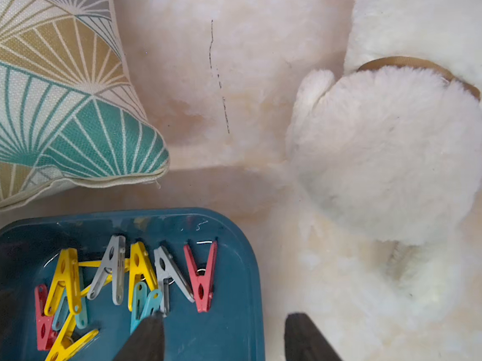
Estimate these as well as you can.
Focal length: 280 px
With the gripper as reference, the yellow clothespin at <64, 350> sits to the left.
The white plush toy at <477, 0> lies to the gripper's right.
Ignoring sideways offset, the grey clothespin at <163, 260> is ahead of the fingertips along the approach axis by 0.144 metres.
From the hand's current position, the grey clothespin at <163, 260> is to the left.
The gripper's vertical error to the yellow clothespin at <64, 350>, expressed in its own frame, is 0.159 metres down.
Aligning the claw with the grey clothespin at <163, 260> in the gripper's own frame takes 0.056 metres left and 0.098 metres down.
